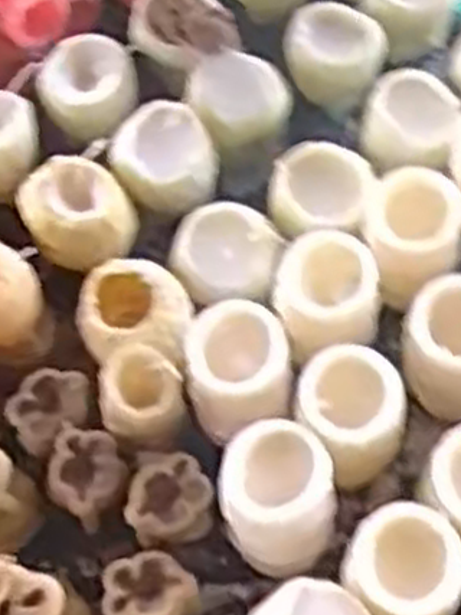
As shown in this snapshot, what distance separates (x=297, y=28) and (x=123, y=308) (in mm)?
248

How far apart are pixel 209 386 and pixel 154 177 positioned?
6.83 inches

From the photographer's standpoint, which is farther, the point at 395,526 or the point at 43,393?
the point at 43,393

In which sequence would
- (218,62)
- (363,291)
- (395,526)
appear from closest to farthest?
(395,526) → (363,291) → (218,62)

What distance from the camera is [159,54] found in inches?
30.85

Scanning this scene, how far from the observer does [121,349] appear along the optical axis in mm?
656

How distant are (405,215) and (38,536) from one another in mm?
312

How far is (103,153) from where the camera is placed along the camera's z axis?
0.74m

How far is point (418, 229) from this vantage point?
0.66m

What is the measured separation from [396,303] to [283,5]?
283 millimetres

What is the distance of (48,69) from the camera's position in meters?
0.77

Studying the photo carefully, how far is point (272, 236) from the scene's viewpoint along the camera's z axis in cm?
70.1

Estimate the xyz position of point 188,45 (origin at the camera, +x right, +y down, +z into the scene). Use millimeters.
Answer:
(-31, -191, 765)

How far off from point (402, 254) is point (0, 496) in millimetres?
286

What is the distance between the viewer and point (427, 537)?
587mm

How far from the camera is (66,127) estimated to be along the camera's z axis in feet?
2.62

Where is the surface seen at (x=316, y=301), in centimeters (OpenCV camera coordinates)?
(5.2, -0.4, 64.4)

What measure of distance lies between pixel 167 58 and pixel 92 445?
0.970 feet

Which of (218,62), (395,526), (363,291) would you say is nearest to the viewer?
(395,526)

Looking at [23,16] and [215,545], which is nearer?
[215,545]

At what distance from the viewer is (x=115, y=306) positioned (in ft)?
2.26

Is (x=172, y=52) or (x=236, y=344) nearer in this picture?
(x=236, y=344)

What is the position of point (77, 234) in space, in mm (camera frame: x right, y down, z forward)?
(-103, -50, 717)
